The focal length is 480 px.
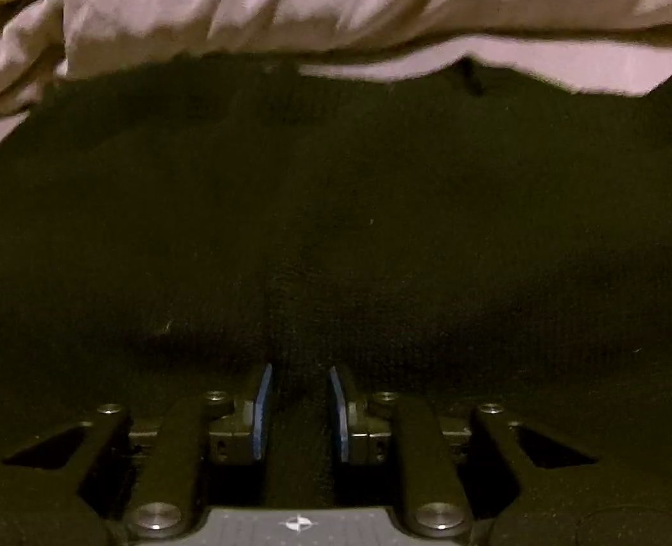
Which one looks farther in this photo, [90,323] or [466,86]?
[466,86]

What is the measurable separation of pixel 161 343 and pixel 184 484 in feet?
0.32

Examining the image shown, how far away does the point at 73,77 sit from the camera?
39.4 centimetres

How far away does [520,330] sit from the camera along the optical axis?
0.463 feet

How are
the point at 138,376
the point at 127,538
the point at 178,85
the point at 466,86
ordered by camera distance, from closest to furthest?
the point at 127,538, the point at 138,376, the point at 178,85, the point at 466,86

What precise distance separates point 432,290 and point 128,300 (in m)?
0.10

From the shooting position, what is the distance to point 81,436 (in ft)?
0.25

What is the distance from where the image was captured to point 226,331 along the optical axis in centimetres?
15.2

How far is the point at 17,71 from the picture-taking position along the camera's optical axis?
378 millimetres

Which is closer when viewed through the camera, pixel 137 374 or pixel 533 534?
pixel 533 534

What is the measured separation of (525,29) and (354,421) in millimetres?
392

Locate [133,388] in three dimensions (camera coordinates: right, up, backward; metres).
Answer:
(-0.067, -0.039, -0.147)

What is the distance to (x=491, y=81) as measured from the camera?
276 millimetres

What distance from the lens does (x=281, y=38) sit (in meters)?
0.36

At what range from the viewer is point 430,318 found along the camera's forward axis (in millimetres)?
146

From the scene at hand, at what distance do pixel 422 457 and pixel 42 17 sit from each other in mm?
487

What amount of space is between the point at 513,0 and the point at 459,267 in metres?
0.30

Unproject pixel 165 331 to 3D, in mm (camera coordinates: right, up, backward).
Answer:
(-57, -20, -153)

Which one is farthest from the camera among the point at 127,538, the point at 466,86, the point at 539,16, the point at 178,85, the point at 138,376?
the point at 539,16

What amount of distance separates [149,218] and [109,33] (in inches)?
11.04

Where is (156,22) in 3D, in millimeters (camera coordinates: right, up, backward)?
(-149, 213, -344)

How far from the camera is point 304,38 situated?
0.36 meters
